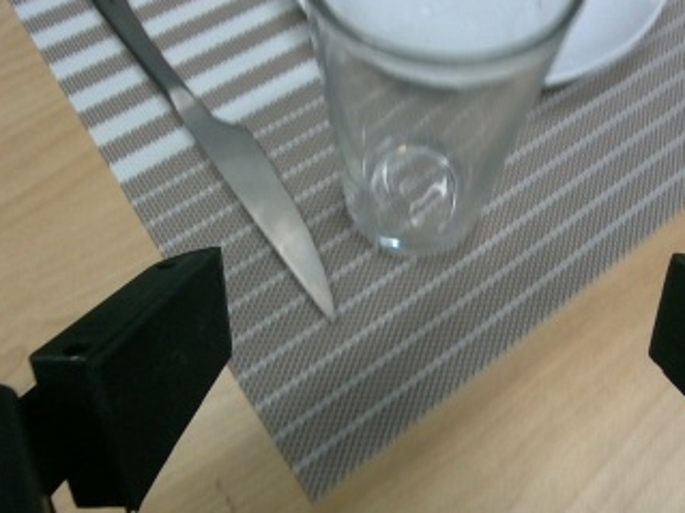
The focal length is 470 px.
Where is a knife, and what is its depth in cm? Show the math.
Location: (232, 159)
Edge pixels: (209, 159), (247, 131)
Apparent span = sqrt((247 - 209)^2 + (159 - 131)^2) = 47 px
Actual span: about 2.1 cm
Distance from the camera = focal length * actual span / apparent span = 470 * 2.1 / 47 = 21.0 cm
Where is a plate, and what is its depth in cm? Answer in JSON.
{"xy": [606, 39], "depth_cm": 21.7}
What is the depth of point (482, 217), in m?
0.20
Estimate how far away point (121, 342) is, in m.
0.06
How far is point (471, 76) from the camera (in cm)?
9.1
